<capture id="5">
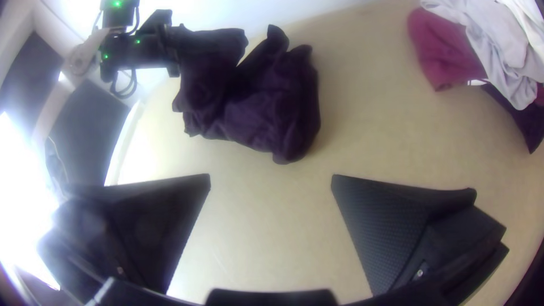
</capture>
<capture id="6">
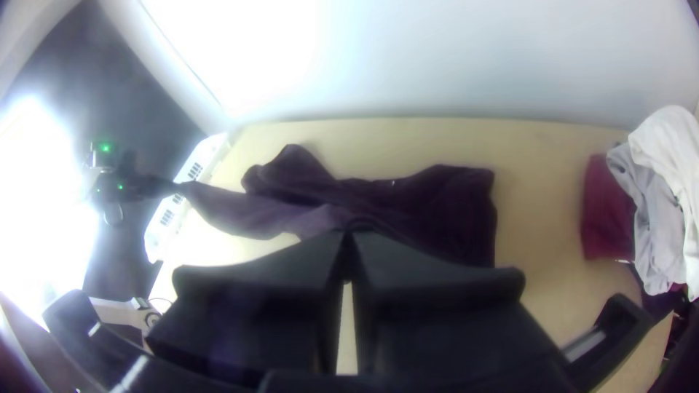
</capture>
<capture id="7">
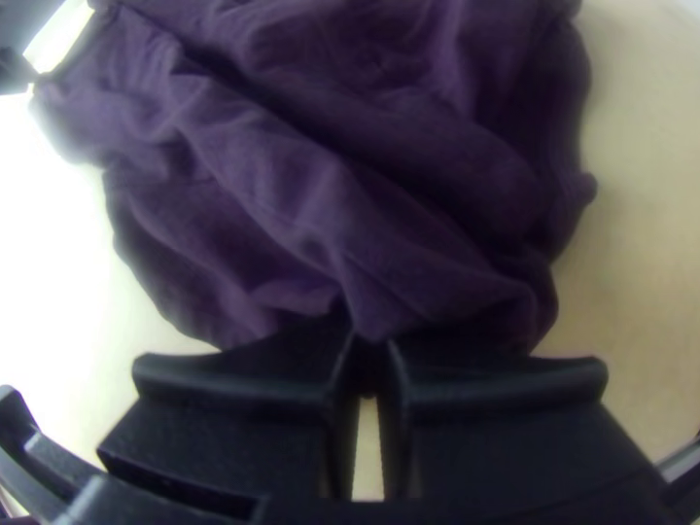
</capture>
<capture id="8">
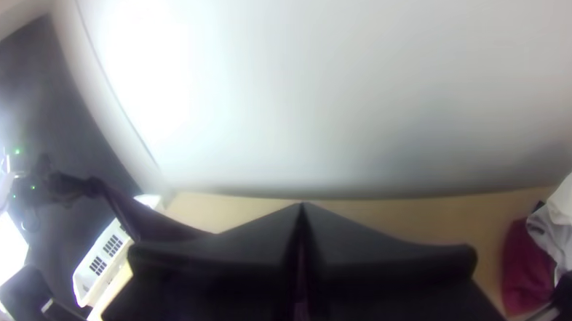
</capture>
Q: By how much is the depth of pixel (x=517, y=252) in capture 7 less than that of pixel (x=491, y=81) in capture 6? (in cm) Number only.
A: 38.3
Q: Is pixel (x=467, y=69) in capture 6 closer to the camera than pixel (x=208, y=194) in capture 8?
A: yes
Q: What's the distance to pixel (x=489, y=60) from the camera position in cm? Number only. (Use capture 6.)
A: 44.3
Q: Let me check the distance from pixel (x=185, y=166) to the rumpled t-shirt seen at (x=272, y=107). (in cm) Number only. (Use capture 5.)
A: 25.1
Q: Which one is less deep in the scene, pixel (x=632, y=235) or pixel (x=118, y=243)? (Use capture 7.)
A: pixel (x=632, y=235)
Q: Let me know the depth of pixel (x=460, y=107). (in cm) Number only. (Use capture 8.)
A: 41.7
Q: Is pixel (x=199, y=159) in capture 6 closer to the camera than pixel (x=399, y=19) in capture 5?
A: no
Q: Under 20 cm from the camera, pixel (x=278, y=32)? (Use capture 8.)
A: no
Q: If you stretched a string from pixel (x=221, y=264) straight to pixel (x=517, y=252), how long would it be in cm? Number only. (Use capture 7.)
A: 10.5
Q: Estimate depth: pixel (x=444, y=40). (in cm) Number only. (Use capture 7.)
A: 11.5
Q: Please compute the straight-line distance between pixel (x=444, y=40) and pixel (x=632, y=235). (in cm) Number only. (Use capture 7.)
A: 12.2
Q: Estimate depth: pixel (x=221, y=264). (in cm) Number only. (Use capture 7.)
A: 12.1
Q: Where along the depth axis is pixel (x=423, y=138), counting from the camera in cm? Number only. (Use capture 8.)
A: 50.1
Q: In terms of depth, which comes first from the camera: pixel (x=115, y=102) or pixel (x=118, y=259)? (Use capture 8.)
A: pixel (x=118, y=259)
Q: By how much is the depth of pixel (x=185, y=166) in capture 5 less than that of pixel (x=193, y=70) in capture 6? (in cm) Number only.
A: 57.5
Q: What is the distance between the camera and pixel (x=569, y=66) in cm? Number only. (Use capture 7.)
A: 11.8
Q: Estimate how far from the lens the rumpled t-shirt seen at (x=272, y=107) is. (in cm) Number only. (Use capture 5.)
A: 25.9
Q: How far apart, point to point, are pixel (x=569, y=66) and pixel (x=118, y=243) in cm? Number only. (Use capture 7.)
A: 24.3
